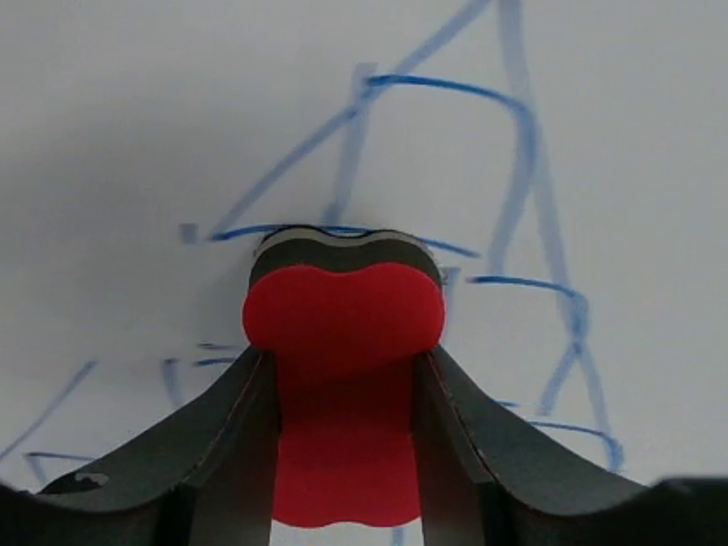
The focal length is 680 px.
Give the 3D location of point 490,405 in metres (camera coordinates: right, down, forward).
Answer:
(0.019, 0.020, 0.104)

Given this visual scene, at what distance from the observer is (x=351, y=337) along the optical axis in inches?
5.03

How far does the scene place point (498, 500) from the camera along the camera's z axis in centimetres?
6.5

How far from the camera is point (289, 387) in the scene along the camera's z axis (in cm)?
13.2

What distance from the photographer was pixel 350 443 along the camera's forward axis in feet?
0.457

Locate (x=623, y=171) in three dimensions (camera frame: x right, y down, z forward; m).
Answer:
(0.055, -0.021, 0.143)

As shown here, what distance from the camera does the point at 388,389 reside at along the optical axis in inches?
5.22

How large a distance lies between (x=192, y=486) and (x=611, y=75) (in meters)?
0.111

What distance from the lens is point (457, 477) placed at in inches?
3.38

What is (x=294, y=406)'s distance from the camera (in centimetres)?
13.4

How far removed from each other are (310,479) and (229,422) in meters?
0.055

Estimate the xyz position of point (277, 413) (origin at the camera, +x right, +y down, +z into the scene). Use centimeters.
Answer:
(-1.7, 2.8, 13.4)

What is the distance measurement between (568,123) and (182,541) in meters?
0.112

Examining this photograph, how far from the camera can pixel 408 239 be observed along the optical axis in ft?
0.449

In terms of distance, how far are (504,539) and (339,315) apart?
2.76 inches

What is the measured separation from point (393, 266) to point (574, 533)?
8.1 cm

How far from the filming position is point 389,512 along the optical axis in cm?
14.9
